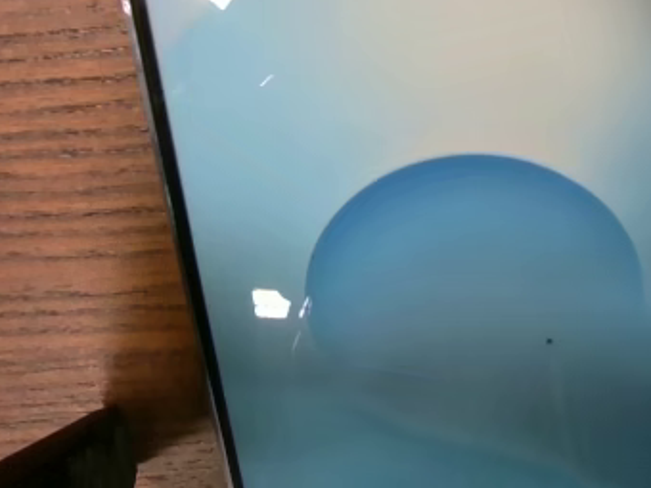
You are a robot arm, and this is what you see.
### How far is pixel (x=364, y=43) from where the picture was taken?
Approximately 67 mm

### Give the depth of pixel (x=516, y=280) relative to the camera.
Approximately 78 mm

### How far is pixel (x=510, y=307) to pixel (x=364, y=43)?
Approximately 39 mm

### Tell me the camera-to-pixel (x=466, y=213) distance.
Approximately 75 mm

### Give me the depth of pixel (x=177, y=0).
Approximately 69 mm

